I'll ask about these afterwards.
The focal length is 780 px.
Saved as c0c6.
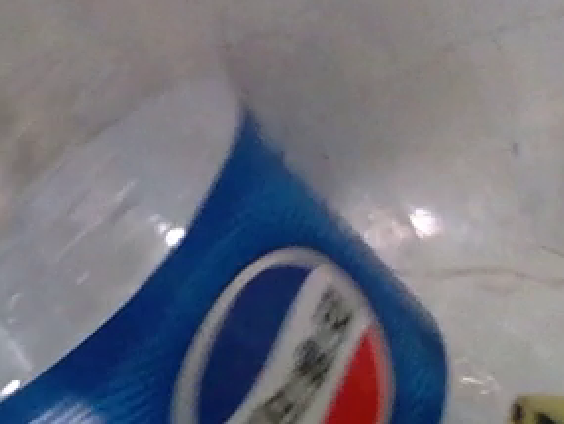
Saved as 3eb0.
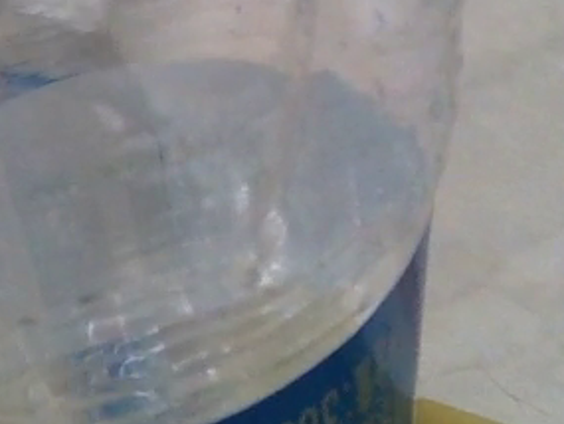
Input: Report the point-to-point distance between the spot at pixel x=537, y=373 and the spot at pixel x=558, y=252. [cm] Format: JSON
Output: {"answer_cm": 4.4}
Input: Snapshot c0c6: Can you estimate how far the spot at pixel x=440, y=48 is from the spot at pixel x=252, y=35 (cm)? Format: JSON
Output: {"answer_cm": 2.9}
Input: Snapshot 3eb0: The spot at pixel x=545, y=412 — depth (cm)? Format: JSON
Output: {"answer_cm": 29.7}
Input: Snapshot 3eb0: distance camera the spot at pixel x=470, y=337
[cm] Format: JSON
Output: {"answer_cm": 29.8}
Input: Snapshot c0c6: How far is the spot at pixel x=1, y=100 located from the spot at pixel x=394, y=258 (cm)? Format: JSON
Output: {"answer_cm": 7.2}
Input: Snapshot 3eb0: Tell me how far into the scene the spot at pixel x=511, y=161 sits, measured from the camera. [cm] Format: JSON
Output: {"answer_cm": 28.9}
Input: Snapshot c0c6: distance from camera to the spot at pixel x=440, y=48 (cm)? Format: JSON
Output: {"answer_cm": 12.4}
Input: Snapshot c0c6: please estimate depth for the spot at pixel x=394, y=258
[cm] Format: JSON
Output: {"answer_cm": 14.0}
